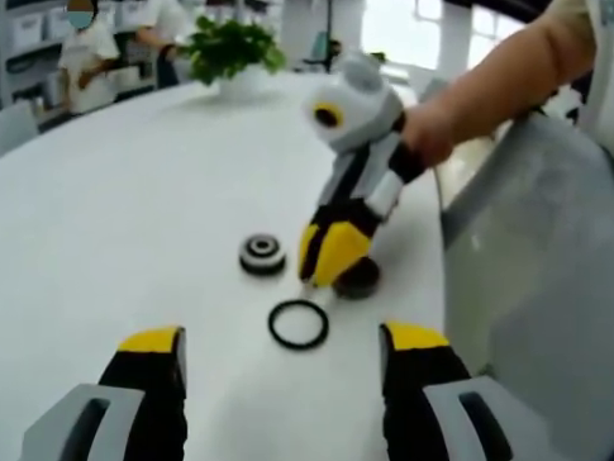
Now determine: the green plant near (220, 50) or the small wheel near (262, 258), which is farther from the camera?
The green plant

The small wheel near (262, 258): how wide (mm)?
40 millimeters

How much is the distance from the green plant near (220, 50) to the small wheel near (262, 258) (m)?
0.724 meters

